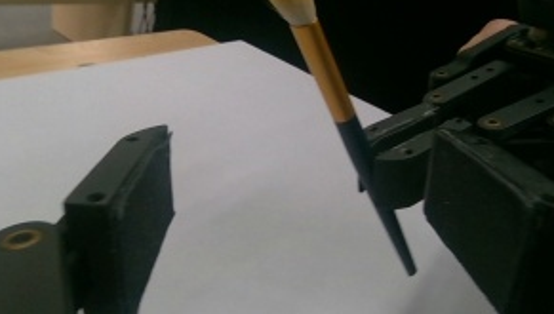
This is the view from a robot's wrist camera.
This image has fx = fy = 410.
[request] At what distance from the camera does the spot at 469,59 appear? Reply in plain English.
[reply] Roughly 19.4 cm from the viewpoint.
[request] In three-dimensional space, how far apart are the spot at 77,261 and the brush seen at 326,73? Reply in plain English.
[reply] About 8.1 cm.
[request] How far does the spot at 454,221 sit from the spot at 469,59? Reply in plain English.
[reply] They're about 12.8 cm apart.
